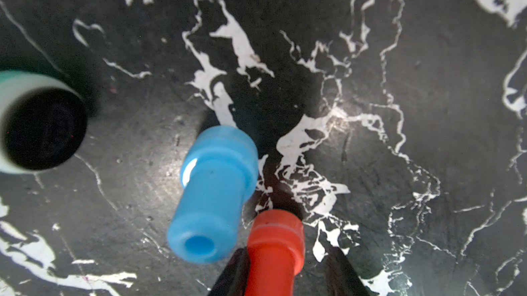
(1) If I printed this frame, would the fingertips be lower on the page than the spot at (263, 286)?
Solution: No.
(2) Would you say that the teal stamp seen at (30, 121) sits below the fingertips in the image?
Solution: No.
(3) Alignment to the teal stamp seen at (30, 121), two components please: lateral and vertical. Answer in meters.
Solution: Depth aside, aligning with the teal stamp seen at (30, 121) needs a move of 0.069 metres to the left and 0.064 metres up.
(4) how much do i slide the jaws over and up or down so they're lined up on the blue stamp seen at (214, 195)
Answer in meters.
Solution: Pointing the fingers straight at the blue stamp seen at (214, 195) calls for a shift of 0.021 metres to the left and 0.046 metres up.
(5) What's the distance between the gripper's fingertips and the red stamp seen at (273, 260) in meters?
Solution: From the end effector fingertips to the red stamp seen at (273, 260) it is 0.017 metres.
